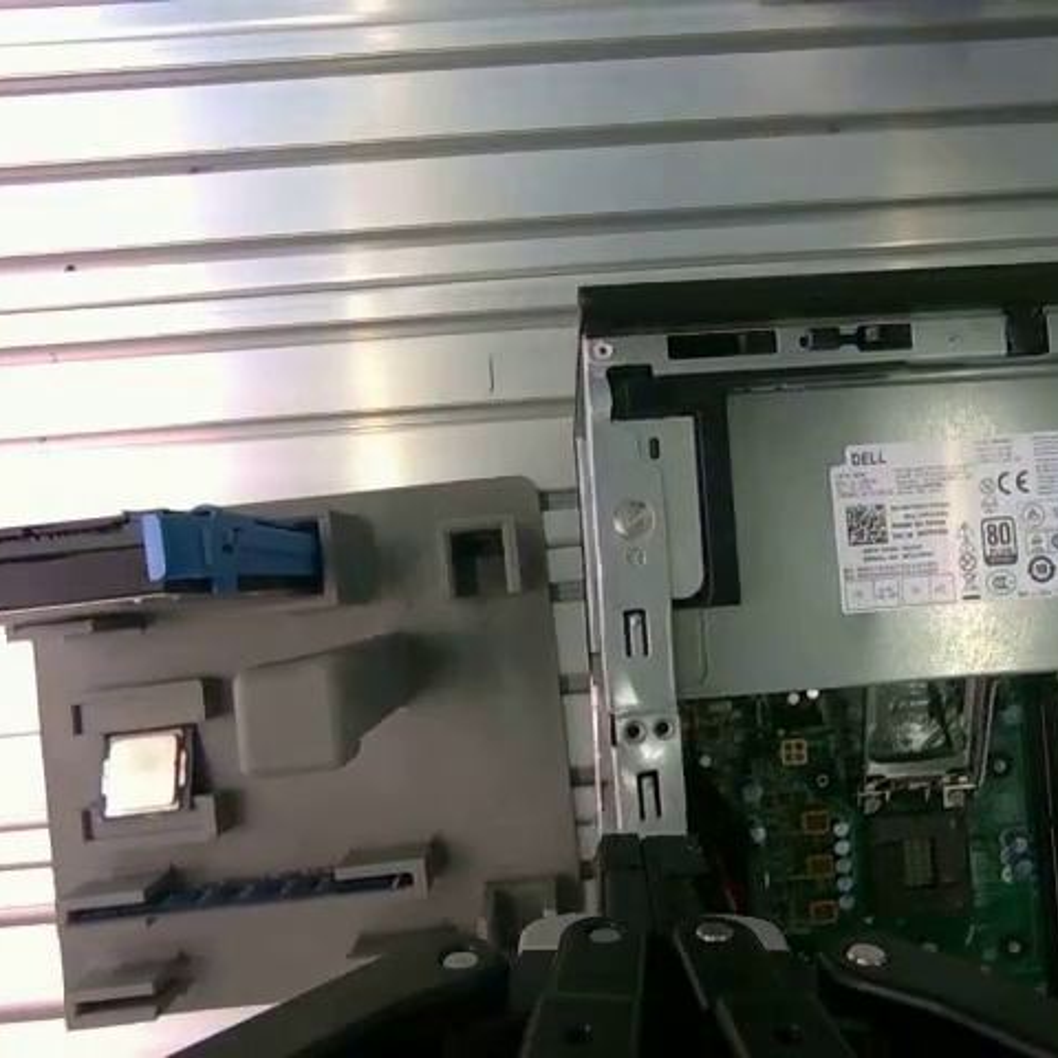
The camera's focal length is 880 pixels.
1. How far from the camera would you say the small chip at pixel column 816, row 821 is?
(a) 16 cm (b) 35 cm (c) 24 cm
b
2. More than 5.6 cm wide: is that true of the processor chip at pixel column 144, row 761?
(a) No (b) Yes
a
